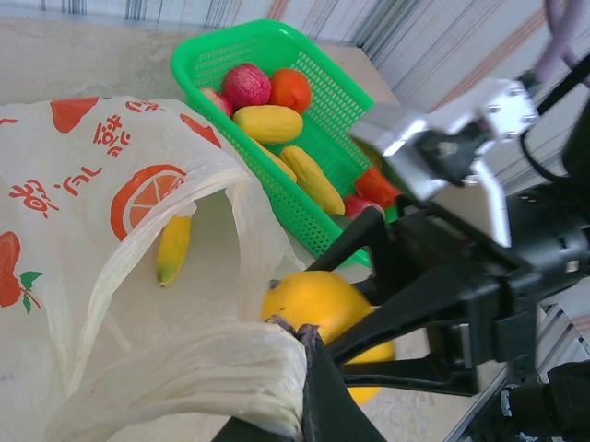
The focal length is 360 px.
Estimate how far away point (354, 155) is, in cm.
60.8
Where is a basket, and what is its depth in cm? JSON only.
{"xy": [267, 43], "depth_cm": 55.3}
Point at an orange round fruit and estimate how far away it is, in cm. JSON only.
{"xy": [291, 91], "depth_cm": 53.6}
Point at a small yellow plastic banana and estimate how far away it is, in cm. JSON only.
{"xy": [172, 249], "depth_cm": 35.1}
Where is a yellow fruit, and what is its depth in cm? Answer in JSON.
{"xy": [312, 180], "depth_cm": 48.8}
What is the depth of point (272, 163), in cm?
39.9
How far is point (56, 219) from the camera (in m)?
0.244
